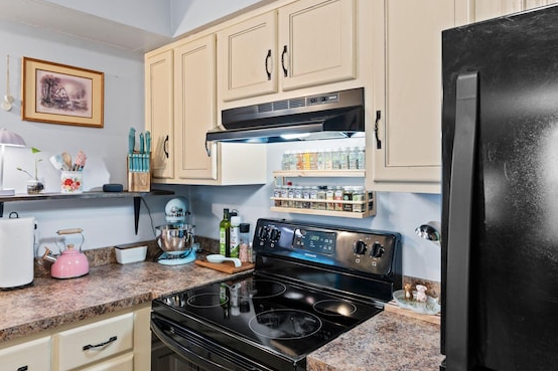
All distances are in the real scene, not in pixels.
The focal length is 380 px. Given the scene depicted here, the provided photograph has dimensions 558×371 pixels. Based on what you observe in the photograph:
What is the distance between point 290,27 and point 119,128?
51.6 inches

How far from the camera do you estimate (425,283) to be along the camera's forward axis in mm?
1540

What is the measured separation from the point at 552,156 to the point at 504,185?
83 mm

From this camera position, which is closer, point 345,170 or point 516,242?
point 516,242

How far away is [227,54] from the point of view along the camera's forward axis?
1.85 m

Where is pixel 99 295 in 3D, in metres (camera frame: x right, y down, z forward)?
(-0.79, 0.48, 1.68)

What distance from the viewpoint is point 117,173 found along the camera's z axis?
2.33 m

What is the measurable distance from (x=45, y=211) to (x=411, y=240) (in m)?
1.85

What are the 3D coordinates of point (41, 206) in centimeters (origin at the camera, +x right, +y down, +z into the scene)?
(-125, 11, 202)

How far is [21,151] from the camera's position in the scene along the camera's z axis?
1.96 m

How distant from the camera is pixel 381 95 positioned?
132 cm

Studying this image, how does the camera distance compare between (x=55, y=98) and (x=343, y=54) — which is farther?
(x=55, y=98)

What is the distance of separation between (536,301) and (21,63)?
7.63ft

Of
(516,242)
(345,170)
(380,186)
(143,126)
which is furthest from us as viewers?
(143,126)

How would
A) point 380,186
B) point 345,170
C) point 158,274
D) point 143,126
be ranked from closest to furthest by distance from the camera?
point 380,186
point 345,170
point 158,274
point 143,126

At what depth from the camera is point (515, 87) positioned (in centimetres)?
63

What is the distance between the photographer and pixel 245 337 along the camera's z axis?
1.25 m

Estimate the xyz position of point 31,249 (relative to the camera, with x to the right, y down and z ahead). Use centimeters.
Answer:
(-115, 30, 180)

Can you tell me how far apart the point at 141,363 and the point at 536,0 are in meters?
1.98

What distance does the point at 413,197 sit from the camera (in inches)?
62.2

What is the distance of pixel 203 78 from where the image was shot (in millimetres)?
1977

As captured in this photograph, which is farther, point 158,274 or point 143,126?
point 143,126

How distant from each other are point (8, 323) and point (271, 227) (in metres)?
1.13
